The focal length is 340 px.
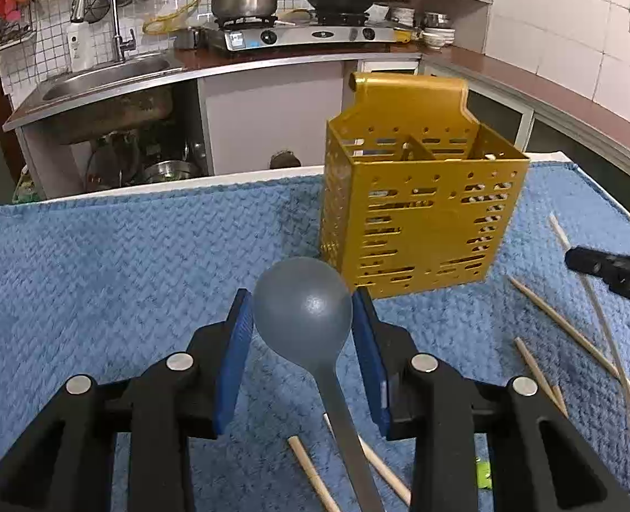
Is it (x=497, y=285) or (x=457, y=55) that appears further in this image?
(x=457, y=55)

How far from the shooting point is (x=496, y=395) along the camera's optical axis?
0.07m

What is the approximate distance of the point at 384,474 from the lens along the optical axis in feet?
0.59

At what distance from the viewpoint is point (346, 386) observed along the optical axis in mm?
232

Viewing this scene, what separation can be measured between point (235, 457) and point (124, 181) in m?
1.32

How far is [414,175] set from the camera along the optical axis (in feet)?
0.69

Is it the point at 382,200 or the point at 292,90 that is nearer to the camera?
the point at 382,200

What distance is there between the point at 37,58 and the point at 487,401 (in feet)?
5.45

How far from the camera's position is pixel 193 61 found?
92.3cm

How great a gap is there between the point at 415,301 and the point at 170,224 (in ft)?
0.86

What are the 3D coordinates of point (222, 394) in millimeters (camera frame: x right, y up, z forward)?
(-21, -32, 73)

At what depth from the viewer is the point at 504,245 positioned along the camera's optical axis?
1.134 ft

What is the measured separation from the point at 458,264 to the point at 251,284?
182 millimetres

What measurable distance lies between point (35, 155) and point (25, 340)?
2.806ft

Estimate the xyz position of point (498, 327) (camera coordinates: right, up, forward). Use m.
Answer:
(0.160, -0.067, 0.267)

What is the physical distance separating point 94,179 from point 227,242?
4.370ft

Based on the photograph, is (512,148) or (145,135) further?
(145,135)

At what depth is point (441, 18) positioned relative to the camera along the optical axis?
1.42 m

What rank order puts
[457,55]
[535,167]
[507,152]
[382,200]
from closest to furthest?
[382,200], [507,152], [535,167], [457,55]

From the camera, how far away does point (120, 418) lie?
0.06m

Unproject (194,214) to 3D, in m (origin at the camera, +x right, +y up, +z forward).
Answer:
(-0.134, 0.044, 0.364)

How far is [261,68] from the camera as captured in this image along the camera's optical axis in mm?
971

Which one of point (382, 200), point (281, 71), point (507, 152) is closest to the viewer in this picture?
point (382, 200)
